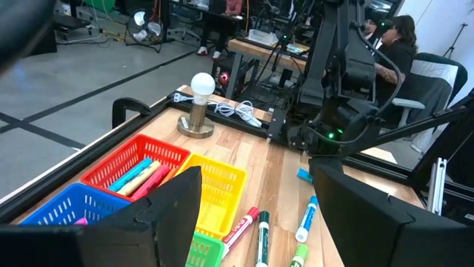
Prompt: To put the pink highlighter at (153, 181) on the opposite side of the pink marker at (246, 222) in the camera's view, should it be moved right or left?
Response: Right.

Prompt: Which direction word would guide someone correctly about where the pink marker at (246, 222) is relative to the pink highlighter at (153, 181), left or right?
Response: Right.

